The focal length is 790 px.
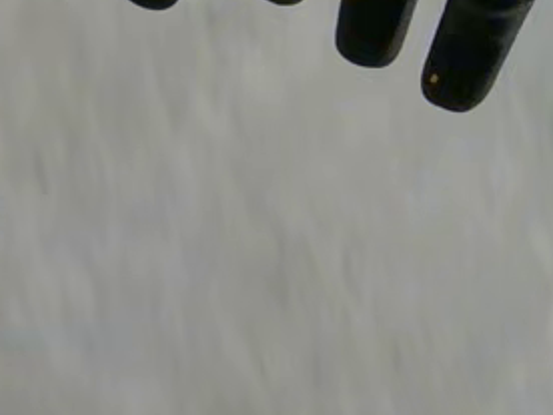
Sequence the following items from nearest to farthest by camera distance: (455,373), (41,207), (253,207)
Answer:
(41,207) < (253,207) < (455,373)

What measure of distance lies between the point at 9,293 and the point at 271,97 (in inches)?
10.02

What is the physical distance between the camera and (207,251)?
613 mm

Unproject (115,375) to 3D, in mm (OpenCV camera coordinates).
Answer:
(-120, 126, 575)

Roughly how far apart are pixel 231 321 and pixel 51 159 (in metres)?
0.197

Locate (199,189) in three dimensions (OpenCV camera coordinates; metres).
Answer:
(-0.060, -0.013, 0.605)

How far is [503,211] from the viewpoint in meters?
0.796

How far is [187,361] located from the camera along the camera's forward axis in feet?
2.002

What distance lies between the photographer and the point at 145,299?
0.585 metres

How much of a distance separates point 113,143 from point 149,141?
0.095ft

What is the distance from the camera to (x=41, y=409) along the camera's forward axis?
1.779ft

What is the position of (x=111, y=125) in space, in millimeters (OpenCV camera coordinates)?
(-118, -59, 559)

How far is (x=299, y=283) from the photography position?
66.6 centimetres

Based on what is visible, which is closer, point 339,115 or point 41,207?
point 41,207

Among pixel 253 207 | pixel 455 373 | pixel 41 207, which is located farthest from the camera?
pixel 455 373

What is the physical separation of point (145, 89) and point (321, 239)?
0.656ft

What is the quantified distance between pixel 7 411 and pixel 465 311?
44.5 cm

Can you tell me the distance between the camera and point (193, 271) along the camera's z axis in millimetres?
607

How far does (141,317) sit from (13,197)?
0.135 meters

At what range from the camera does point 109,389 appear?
57.3cm

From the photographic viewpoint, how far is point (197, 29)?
59.3 centimetres

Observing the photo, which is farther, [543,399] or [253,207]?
[543,399]
